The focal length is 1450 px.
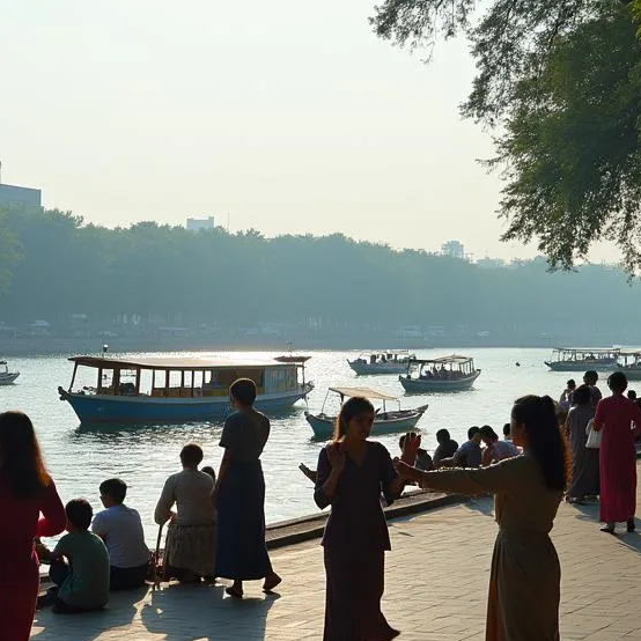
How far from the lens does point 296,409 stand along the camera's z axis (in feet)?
227

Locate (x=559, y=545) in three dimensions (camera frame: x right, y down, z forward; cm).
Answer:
(235, 221, 1428)

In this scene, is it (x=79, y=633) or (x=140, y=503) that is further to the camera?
(x=140, y=503)

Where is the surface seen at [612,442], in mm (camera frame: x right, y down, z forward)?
(3040, 1274, 15194)

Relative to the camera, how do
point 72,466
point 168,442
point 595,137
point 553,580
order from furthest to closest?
point 168,442 > point 72,466 > point 595,137 > point 553,580

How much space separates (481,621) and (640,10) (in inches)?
222

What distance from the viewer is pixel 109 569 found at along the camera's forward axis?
34.5 ft

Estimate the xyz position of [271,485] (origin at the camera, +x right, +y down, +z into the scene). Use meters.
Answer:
(-1.22, 4.10, 36.00)

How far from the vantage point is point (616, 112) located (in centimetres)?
2770

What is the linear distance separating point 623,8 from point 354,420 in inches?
813

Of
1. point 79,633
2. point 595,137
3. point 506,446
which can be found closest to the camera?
point 79,633

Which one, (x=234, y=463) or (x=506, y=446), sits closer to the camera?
(x=234, y=463)

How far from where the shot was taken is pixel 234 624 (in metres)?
9.94

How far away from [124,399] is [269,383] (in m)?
10.3

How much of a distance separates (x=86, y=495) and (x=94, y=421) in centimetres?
2114

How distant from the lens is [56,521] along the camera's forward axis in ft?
21.5

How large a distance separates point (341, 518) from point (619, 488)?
785cm

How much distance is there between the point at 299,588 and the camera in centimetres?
1160

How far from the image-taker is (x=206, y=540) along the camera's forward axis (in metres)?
11.7

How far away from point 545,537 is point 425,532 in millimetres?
8823

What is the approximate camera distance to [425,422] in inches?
2484

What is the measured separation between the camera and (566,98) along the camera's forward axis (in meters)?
28.3

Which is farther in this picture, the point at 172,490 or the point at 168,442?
the point at 168,442
